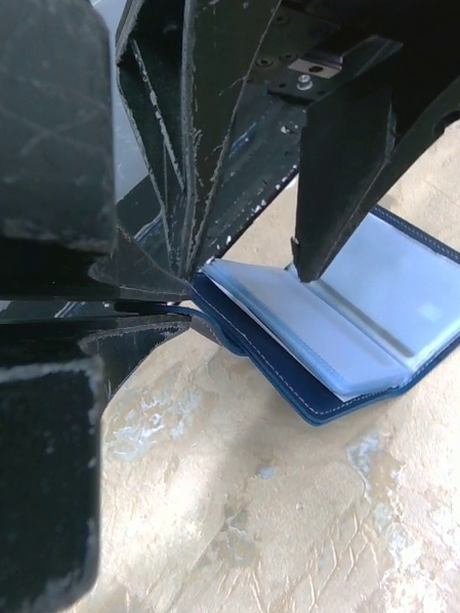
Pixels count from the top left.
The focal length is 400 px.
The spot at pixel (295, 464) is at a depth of 19.0 centimetres.
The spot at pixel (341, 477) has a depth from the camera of 18.2 centimetres.
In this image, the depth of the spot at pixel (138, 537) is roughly 18.9 centimetres.
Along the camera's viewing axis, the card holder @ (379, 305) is 22.1 centimetres out.
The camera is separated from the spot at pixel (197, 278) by 18.9 centimetres.
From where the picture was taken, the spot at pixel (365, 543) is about 16.5 centimetres away.
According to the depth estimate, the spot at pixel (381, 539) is 16.5 centimetres from the camera.
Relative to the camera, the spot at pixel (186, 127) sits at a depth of 10.7 centimetres.
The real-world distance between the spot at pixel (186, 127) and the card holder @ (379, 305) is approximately 15.4 centimetres.
